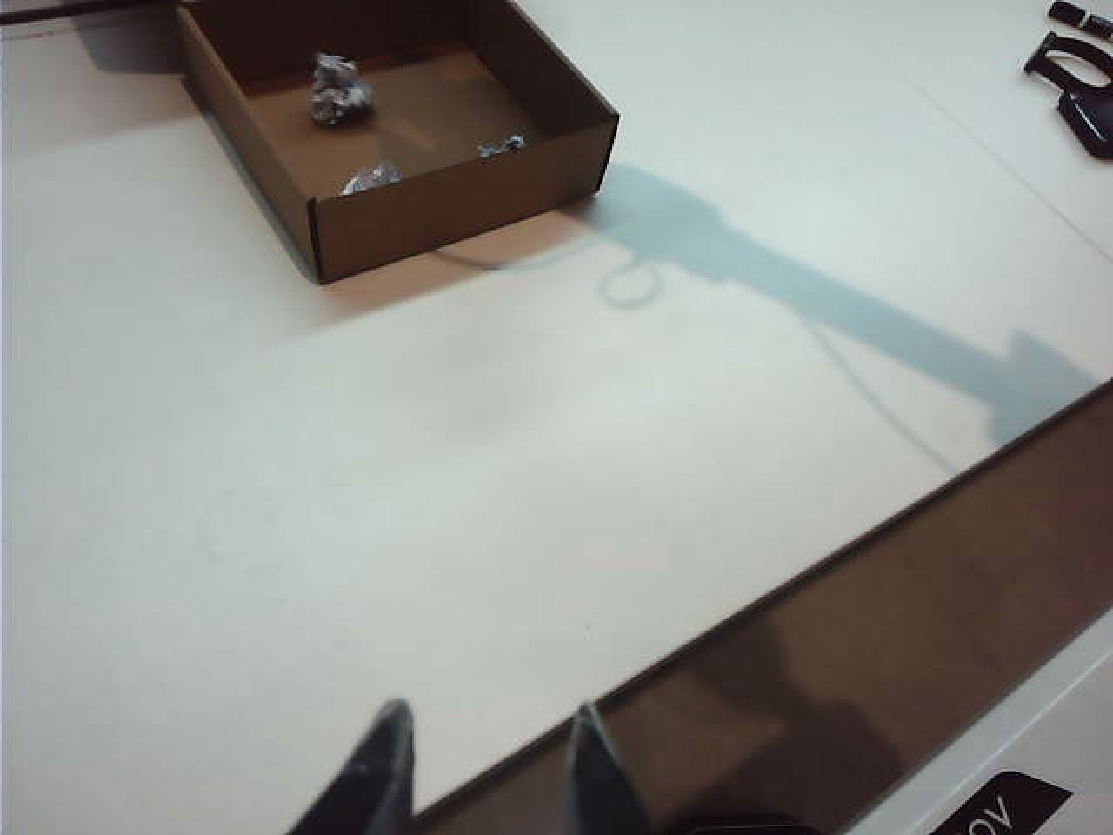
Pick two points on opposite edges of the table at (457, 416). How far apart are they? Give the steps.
True span ≈ 59.9 cm
Opposite edges: (12, 418), (1050, 415)
Span in the image = √((1050 - 12)² + (418 - 415)²) = 1038 px
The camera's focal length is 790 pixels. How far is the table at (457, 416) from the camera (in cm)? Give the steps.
Distance from the camera = focal length × true span / span in the image = 790 × 59.9 / 1038 = 45.6 cm
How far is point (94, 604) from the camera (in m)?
0.349
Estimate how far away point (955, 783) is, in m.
0.371
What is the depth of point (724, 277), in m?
0.531
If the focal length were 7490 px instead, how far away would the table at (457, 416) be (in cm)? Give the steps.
Distance from the camera = focal length × true span / span in the image = 7490 × 59.9 / 1038 = 432.2 cm
